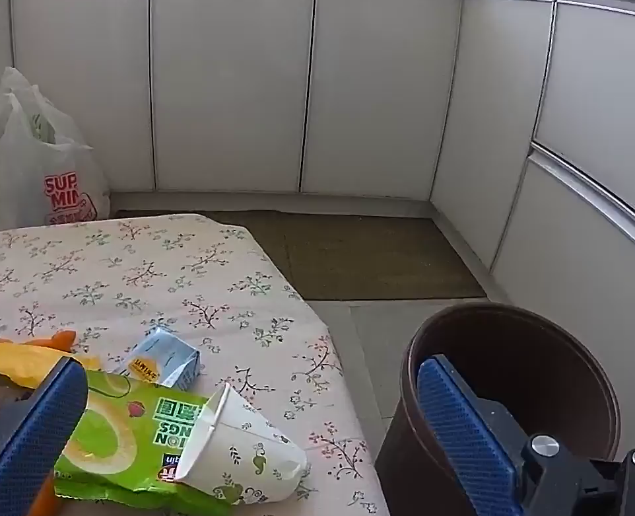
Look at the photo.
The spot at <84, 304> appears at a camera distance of 42 centimetres.
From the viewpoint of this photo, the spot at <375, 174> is 116 centimetres away.
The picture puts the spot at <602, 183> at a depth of 55 centimetres.
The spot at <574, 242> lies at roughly 62 centimetres from the camera.
